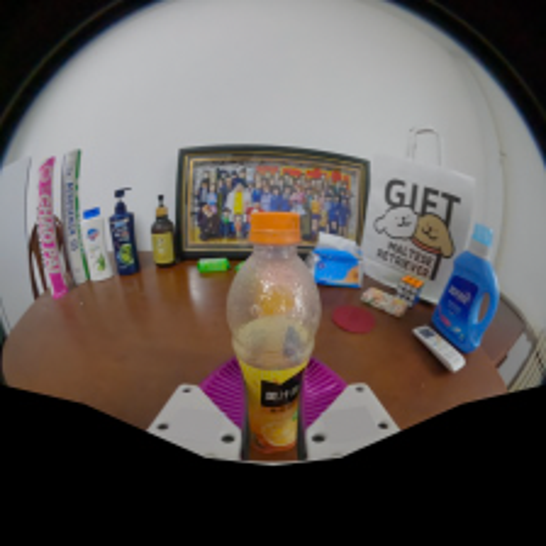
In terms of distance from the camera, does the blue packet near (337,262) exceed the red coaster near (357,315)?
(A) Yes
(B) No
A
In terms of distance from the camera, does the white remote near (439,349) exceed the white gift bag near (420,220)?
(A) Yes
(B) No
B
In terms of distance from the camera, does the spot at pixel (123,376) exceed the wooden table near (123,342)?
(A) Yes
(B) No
B
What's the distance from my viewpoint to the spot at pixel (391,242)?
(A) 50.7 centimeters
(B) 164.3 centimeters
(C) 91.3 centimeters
A
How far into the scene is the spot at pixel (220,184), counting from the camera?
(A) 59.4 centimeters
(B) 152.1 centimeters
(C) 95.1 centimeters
A
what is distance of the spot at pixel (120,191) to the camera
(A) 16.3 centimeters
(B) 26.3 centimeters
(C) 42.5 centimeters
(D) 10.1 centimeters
C
